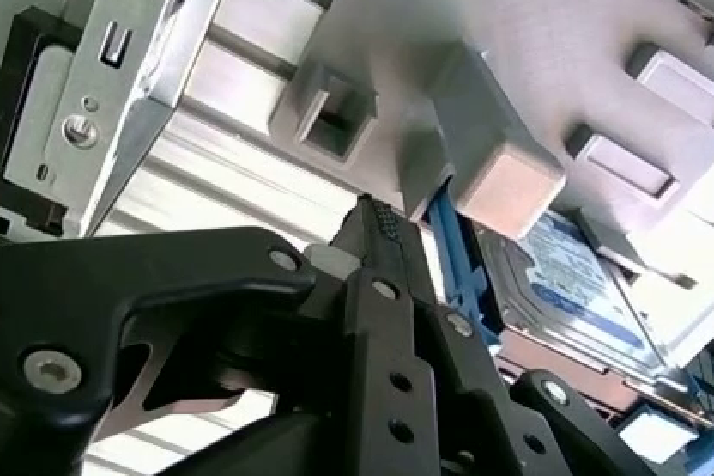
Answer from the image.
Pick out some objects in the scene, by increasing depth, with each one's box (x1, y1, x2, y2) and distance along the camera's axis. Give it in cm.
1. blue plastic drive bracket: [427, 187, 501, 349], 26.2 cm
2. metal optical drive: [477, 211, 687, 411], 27.0 cm

